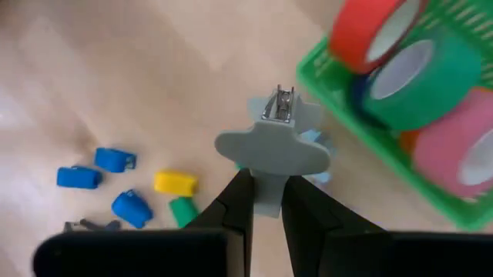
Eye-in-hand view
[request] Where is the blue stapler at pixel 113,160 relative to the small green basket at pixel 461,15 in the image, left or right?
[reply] Left
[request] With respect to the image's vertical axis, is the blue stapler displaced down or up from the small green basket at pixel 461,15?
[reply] Down
